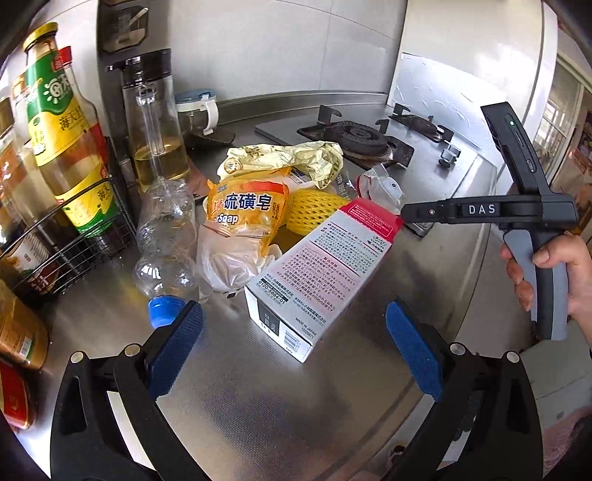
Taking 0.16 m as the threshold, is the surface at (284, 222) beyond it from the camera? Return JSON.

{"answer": true}

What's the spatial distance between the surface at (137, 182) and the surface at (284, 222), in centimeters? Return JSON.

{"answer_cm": 26.8}

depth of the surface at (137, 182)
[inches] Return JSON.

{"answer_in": 11.7}

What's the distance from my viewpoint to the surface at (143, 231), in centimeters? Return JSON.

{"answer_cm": 16.9}

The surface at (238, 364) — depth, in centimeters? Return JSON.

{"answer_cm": 15.7}

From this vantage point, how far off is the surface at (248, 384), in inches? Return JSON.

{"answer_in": 5.8}

